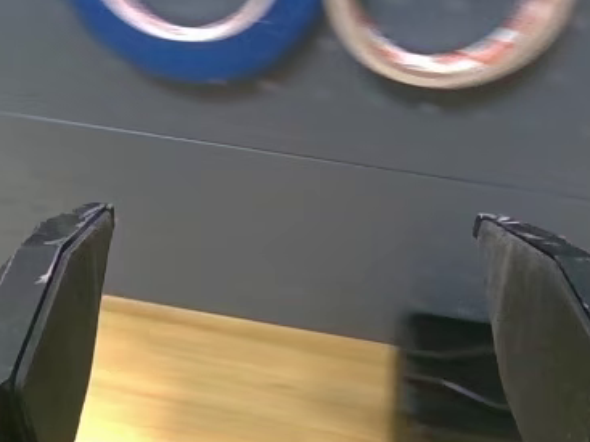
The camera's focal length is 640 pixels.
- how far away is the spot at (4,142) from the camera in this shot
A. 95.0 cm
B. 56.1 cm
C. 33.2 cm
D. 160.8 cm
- C
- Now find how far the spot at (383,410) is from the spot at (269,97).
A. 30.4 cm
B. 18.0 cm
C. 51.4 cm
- B
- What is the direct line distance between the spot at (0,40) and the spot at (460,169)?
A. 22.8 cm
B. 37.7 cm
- A
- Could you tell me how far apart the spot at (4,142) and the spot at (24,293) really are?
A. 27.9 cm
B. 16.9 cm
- A
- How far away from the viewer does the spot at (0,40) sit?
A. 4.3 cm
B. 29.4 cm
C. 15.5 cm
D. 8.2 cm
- B
